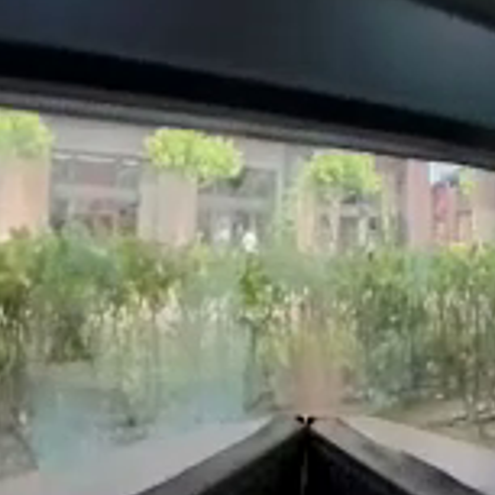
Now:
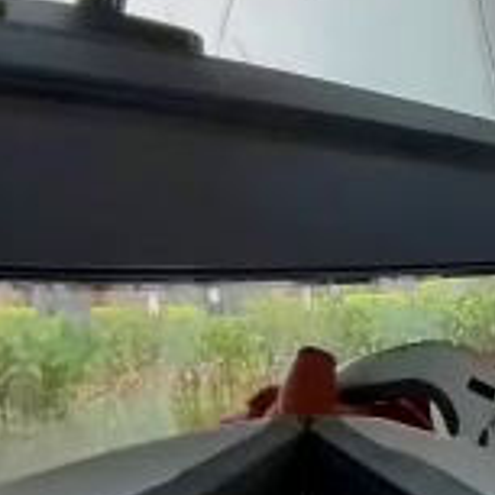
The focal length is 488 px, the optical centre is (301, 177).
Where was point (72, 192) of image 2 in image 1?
out of view
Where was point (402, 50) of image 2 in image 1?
out of view
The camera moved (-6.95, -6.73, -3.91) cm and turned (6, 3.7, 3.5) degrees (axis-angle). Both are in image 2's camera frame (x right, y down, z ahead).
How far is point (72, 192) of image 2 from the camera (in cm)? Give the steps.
In image 1: out of view, so can't triangulate
Estimated depth ≈ 18.8 cm
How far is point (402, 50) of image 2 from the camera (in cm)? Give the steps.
In image 1: out of view, so can't triangulate
Estimated depth ≈ 41.3 cm
